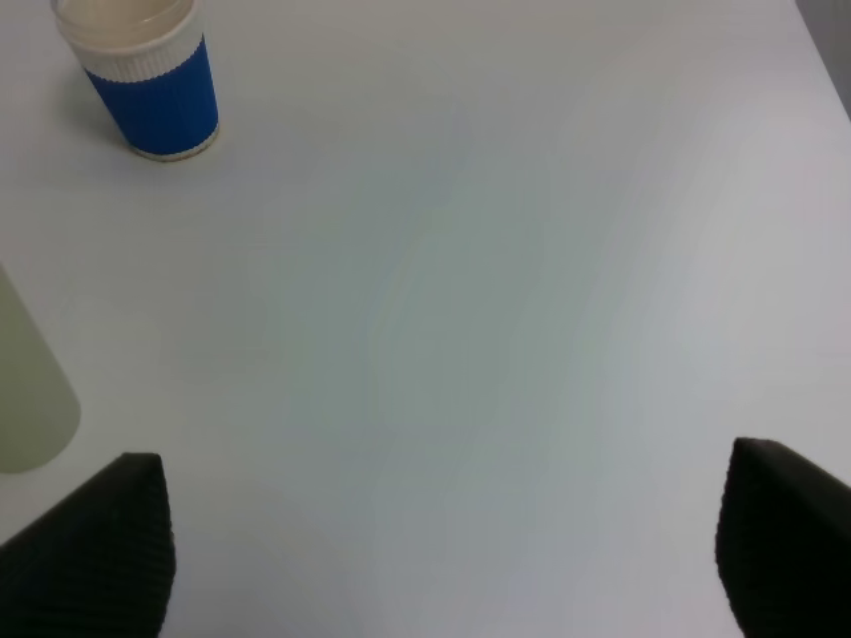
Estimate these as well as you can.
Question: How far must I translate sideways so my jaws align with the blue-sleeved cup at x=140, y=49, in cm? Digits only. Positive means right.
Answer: -15

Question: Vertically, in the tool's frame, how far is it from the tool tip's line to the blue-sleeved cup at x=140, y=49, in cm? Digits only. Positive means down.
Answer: -5

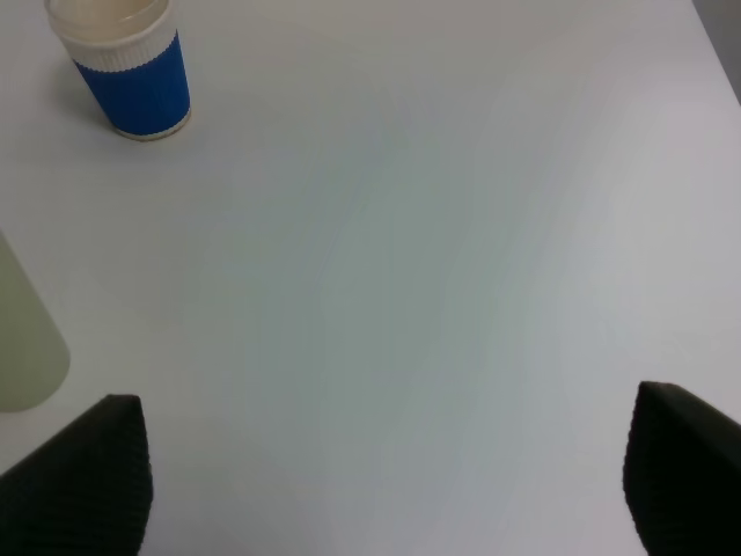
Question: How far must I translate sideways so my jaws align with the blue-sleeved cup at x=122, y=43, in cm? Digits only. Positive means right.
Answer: -15

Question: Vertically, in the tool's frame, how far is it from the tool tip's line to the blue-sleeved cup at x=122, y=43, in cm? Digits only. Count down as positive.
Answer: -5

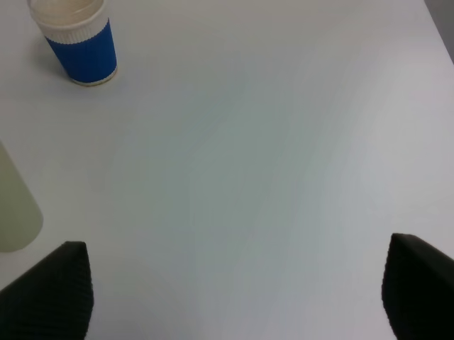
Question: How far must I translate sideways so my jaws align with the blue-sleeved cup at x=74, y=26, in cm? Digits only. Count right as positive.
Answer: -15

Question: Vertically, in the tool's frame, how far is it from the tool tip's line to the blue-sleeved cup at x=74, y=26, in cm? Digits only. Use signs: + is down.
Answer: -5

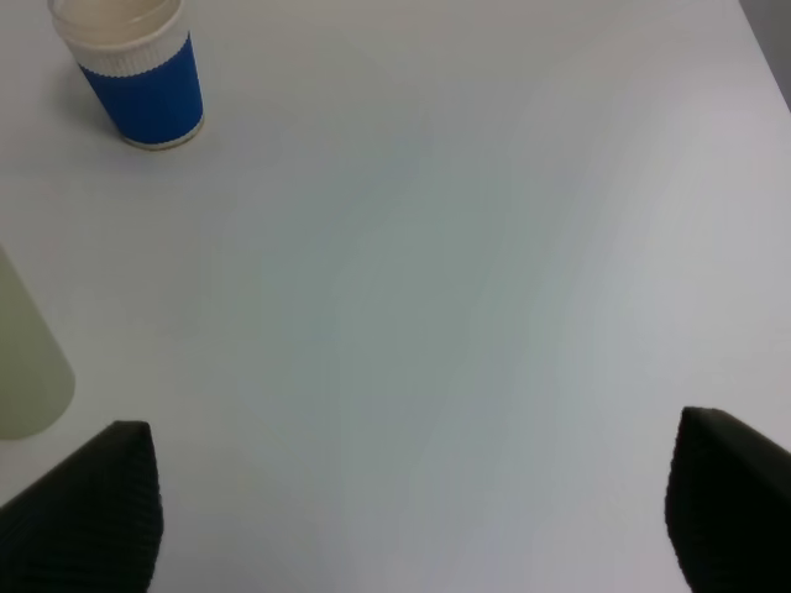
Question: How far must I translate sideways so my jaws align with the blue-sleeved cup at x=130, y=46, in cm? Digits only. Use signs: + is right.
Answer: -15

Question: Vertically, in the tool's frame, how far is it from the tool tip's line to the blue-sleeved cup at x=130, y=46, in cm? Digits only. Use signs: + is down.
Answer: -5

